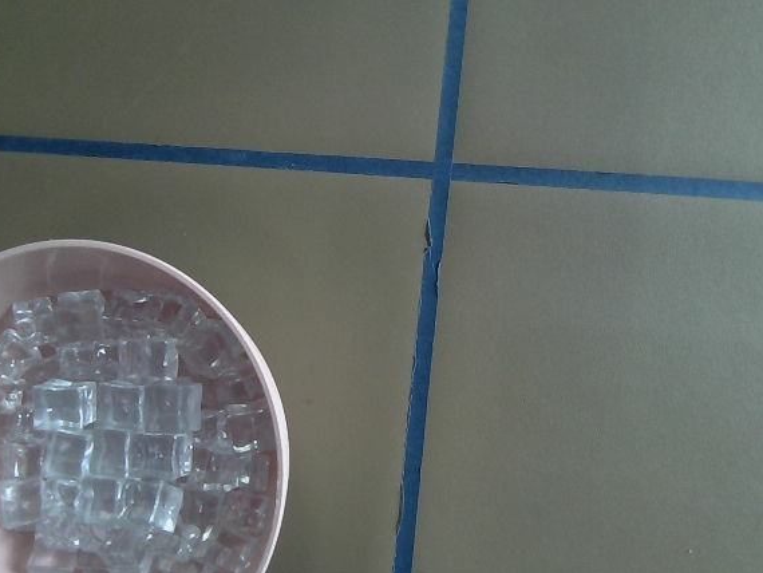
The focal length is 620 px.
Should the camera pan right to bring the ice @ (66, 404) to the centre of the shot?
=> no
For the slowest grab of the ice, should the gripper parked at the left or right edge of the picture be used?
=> right
